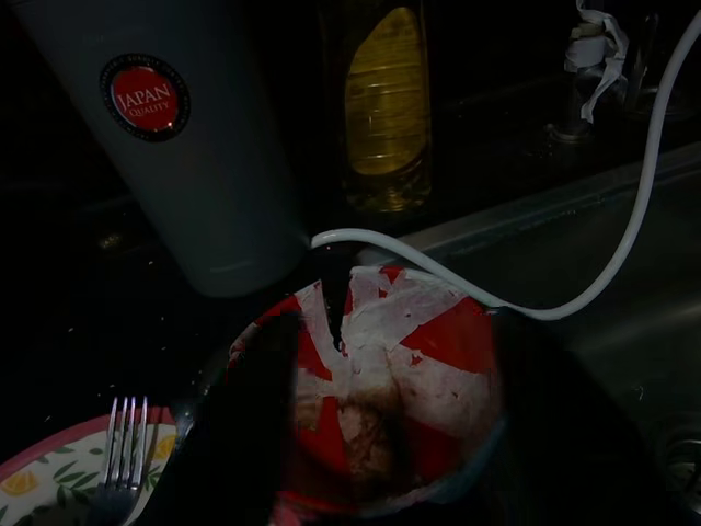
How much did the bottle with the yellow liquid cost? I can't tell its price from what I see.
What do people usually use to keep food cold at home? A refrigerator
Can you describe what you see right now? I see a dark counter beside a metal sink, with a grey cylinder, a bottle of yellow liquid, a white hose, a red and white object, and a fork on a patterned plate.
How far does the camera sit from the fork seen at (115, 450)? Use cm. 23.7 centimeters
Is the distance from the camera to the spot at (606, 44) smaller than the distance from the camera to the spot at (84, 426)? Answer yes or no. no
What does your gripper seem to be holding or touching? Apparently a round, patterned red and white object
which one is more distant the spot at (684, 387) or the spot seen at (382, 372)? the spot at (684, 387)
